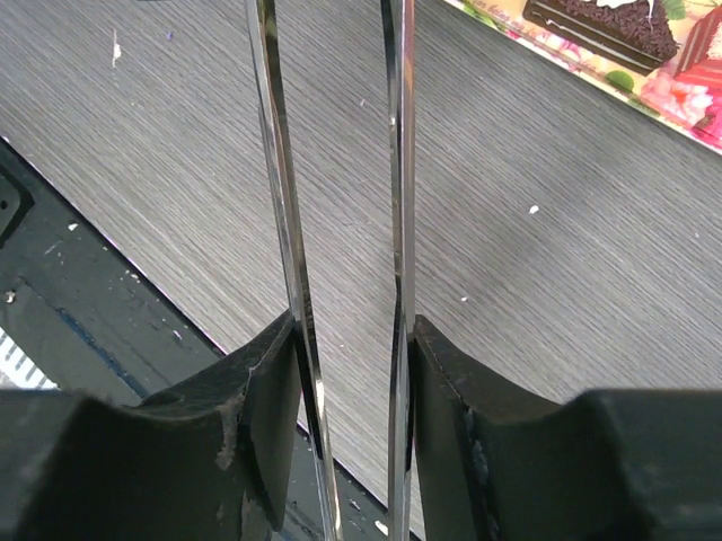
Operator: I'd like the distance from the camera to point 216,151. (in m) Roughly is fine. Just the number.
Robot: 0.27
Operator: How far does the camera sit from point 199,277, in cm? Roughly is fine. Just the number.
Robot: 28
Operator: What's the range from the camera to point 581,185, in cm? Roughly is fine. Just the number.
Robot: 23
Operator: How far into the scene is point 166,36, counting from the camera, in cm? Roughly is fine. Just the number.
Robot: 27
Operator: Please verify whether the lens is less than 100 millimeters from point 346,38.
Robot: No
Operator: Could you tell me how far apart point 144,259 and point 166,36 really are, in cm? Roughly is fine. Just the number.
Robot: 14
